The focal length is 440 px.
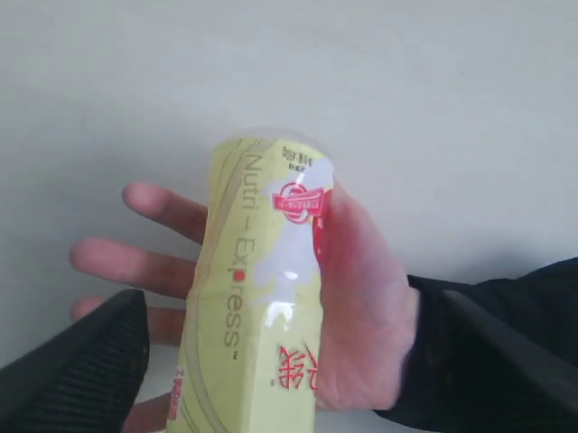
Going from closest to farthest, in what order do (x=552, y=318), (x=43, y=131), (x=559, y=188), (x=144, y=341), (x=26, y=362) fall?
1. (x=26, y=362)
2. (x=144, y=341)
3. (x=552, y=318)
4. (x=43, y=131)
5. (x=559, y=188)

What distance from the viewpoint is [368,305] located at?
7.66 inches

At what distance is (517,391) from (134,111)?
28.8cm

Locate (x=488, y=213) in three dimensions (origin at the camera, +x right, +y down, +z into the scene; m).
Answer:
(0.150, 0.010, 0.335)

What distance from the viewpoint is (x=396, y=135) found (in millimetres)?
337

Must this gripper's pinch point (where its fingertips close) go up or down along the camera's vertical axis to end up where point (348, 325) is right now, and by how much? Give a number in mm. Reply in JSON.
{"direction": "down", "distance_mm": 25}

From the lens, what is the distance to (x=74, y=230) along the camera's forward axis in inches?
11.29

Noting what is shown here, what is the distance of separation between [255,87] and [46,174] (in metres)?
0.152

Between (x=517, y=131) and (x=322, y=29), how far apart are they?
0.173 meters

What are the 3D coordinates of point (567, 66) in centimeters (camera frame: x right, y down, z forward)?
(23.3, -11.1, 37.5)

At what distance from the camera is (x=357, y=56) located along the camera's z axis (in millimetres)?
345

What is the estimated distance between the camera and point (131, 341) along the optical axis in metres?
0.107

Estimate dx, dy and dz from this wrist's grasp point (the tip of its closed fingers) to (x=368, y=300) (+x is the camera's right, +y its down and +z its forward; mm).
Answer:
(36, 12, 74)

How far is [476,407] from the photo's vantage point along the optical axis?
0.095 metres

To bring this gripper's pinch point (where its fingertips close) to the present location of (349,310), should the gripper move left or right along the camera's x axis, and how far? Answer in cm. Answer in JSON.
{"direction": "right", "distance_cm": 2.8}

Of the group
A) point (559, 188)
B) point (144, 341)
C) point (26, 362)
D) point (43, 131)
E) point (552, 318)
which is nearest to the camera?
point (26, 362)

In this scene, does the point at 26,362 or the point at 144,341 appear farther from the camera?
the point at 144,341

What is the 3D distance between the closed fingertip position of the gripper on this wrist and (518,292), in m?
0.170

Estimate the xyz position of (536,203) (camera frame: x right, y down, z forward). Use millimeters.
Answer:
(190, 3, 344)

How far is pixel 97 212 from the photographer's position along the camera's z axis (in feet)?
0.955

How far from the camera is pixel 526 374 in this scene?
7.8 cm

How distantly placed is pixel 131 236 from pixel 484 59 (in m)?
0.304

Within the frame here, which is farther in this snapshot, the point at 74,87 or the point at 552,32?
the point at 552,32

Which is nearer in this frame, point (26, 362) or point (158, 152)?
point (26, 362)

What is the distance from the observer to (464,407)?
0.331ft

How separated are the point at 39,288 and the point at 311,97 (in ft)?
0.727

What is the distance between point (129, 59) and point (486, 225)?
285 millimetres
